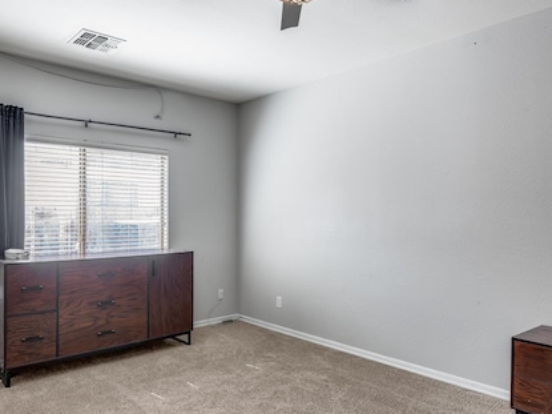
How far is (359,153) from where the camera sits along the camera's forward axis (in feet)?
12.8

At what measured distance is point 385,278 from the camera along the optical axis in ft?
12.2

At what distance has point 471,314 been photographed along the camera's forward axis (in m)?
3.18

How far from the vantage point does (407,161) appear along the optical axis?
358cm

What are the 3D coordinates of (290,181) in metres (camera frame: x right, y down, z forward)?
(0.14, -0.26, 4.53)

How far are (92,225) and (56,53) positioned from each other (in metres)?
1.51

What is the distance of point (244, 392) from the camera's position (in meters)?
2.97

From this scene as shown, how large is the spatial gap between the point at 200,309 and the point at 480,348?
9.19 feet

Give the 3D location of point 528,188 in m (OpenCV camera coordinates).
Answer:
(1.65, -0.12, 2.94)

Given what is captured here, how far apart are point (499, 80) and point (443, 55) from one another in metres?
0.48

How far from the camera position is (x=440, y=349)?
10.9ft

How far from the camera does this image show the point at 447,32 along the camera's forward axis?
3209mm

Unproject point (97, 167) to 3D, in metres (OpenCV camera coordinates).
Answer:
(-1.70, -0.38, 3.96)

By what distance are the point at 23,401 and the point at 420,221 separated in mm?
3148

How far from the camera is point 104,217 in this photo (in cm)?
400

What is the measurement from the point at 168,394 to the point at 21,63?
115 inches

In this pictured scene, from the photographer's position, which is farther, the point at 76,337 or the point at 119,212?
the point at 119,212

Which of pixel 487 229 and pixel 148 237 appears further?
pixel 148 237

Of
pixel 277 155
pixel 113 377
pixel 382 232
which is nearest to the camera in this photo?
pixel 113 377

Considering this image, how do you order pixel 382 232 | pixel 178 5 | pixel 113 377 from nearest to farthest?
pixel 178 5, pixel 113 377, pixel 382 232

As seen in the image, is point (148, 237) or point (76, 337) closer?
point (76, 337)

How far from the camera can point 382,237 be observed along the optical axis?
374 centimetres

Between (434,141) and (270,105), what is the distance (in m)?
1.95
